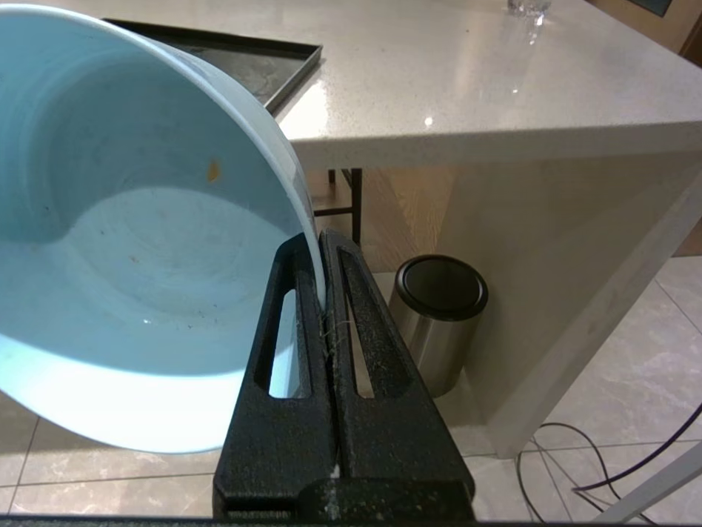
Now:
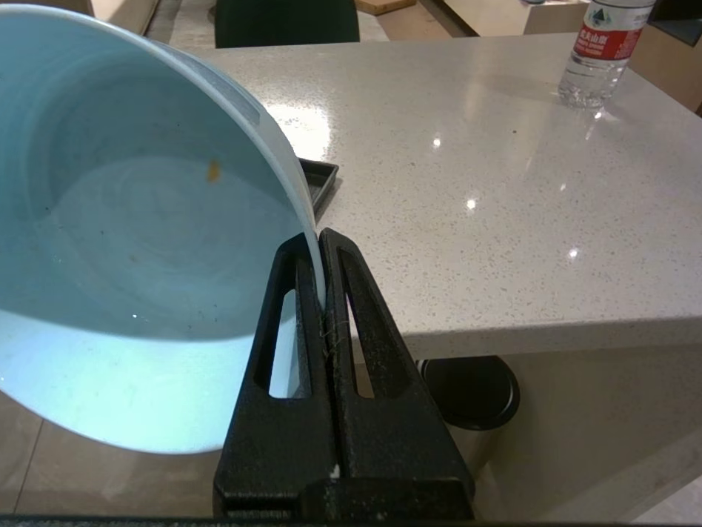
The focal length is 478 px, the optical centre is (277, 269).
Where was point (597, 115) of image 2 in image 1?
[538, 22]
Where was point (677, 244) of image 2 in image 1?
[581, 91]
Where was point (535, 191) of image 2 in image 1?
[478, 64]
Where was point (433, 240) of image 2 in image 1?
[395, 89]
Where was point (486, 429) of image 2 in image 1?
[460, 320]
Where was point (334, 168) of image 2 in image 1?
[320, 46]
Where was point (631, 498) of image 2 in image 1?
[572, 350]
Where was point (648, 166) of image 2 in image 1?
[570, 50]
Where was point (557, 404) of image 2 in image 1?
[518, 291]
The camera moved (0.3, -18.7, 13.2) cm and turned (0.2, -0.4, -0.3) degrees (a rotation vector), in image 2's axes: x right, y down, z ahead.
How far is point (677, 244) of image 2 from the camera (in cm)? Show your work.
In image 1: (581, 91)
Lens distortion: too large to triangulate
Estimated depth ~ 43.0 cm
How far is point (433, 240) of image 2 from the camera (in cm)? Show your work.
In image 1: (395, 89)
Lens distortion: small
With the camera's turn undone = (395, 89) rotated by (-0.2, 0.4, 0.3) degrees = (399, 91)
Shift in y = 91 - 240 = -149 px
Pixels from centre = 91 - 269 = -178 px
Depth = (focal length * move down - pixels from centre * move ahead) / shift = (478 * (-18.7) - (-178) * 13.2) / (-149) = (-8938.6 - (-2349.6)) / (-149) = -6589 / (-149) = 44.2 cm
